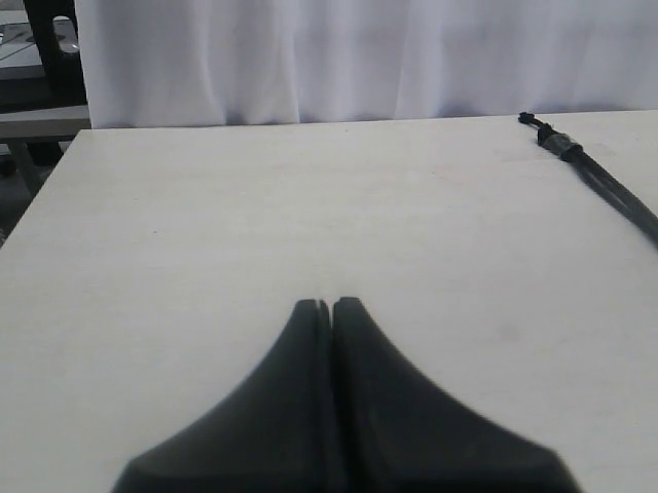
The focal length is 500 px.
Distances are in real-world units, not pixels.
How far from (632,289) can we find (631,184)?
0.614 feet

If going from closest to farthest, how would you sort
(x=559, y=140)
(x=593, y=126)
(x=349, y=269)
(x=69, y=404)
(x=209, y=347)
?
(x=69, y=404) < (x=209, y=347) < (x=349, y=269) < (x=559, y=140) < (x=593, y=126)

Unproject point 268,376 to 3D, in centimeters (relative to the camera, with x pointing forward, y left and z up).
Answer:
(8.2, 0.9, -2.5)

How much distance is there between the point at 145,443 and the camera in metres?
0.293

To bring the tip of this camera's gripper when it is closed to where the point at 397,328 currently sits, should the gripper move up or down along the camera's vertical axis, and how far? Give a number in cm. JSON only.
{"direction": "down", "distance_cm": 4.4}

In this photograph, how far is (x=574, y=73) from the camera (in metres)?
0.692

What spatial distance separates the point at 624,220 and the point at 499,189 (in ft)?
0.387

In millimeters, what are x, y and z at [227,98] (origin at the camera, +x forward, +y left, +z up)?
(646, 127, 160)

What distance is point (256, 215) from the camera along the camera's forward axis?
1.607ft

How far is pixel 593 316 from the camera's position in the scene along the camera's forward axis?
38.2 cm

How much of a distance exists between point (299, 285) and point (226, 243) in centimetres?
8.6

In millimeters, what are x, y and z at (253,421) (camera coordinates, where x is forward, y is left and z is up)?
(67, 10, -26)

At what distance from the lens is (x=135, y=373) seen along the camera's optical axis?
333 millimetres

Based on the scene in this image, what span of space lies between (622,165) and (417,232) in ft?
0.942

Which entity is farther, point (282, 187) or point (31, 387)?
point (282, 187)

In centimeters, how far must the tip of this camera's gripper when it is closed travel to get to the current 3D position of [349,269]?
30.4

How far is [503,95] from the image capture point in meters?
0.699

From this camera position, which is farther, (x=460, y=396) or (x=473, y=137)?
(x=473, y=137)

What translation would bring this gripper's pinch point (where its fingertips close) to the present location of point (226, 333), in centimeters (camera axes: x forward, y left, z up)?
(24.4, 7.4, -4.7)

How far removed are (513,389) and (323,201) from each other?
0.256m

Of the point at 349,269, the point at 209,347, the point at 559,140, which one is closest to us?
the point at 209,347

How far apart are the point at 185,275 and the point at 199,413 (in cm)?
13.3

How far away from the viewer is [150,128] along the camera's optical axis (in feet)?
2.132

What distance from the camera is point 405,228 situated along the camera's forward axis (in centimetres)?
47.4

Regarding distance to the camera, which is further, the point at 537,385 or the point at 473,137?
the point at 473,137

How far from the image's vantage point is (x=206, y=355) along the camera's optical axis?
0.346 metres

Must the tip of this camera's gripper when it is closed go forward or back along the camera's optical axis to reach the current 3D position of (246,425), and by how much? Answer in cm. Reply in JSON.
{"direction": "back", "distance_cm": 5.4}
